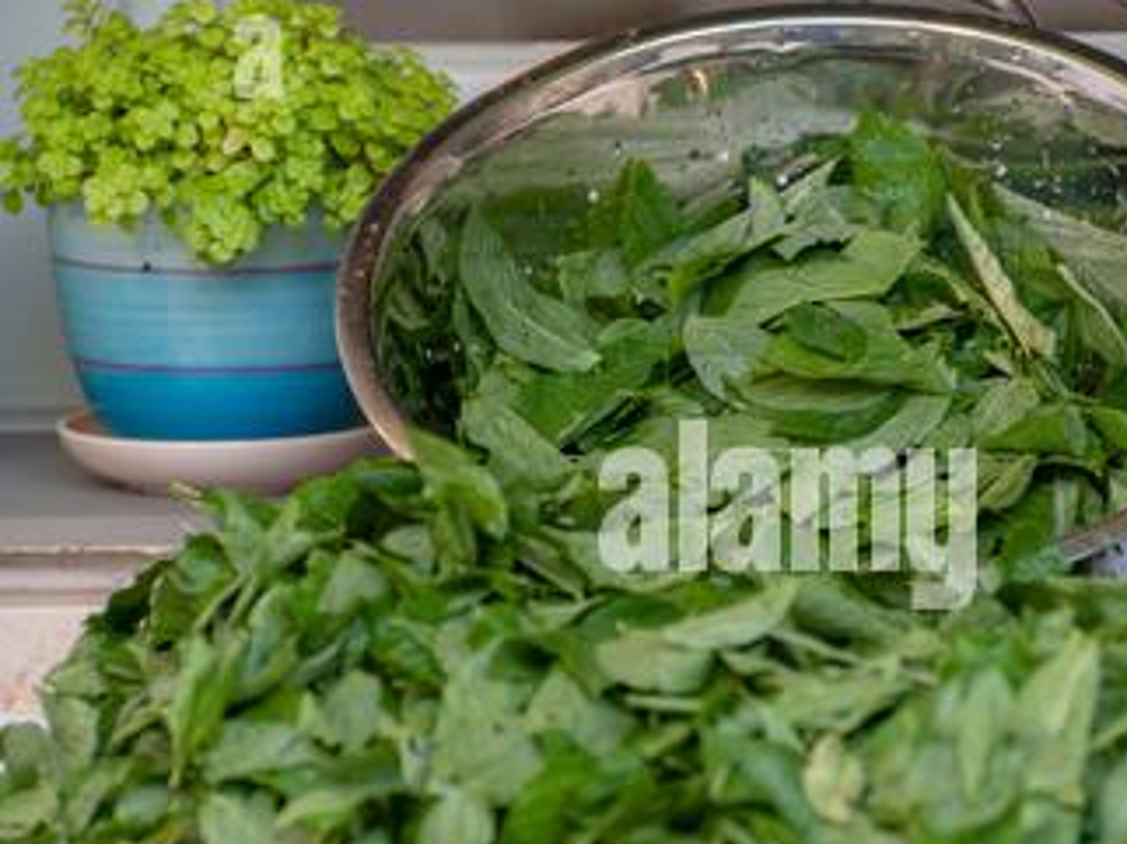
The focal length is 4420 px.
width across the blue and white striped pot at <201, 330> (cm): 11.5
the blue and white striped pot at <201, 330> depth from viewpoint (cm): 172.2
